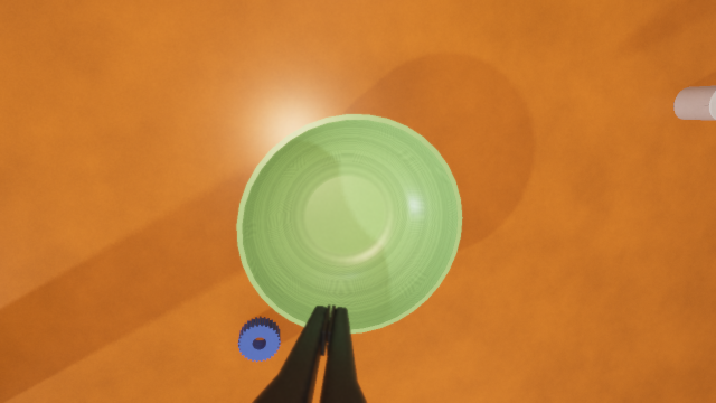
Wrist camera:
Which is at less depth: the cylinder at 696,103 or the spot at 629,377?
the cylinder at 696,103
Compute the depth of the bowl at 349,221 in camera coordinates. Measure in centimeters.
27.8 cm
Measure the straight-line distance from the cylinder at 696,103 to the spot at 567,296. Measure in centimeters.
17.3 cm
Is the spot at 489,212 nearer to the point the photo was taken from than the spot at 243,64? Yes or no?
no
Please report the distance between the lens and the gear at 260,346. Measure in centimeters.
28.3 cm
Find the depth of the spot at 58,177. Measure in centimeters.
24.1 cm
From the camera, how far is the spot at 273,302 in centimeters?
24.1 cm
Depth-wise, which is further back, the spot at 320,263 or the spot at 567,296?
the spot at 567,296
